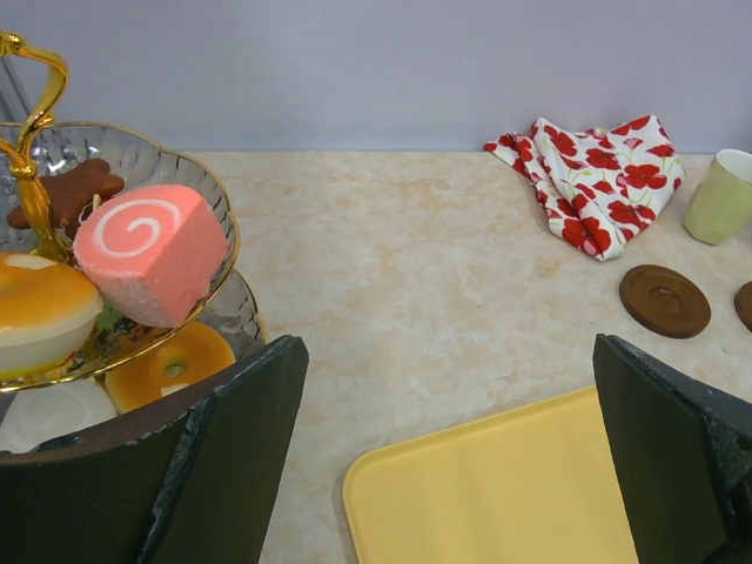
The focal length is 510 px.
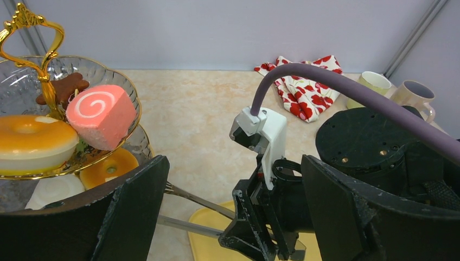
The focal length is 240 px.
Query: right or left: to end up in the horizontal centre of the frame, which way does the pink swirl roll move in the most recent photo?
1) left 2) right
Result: 2) right
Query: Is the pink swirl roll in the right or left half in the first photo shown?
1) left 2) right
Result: 1) left
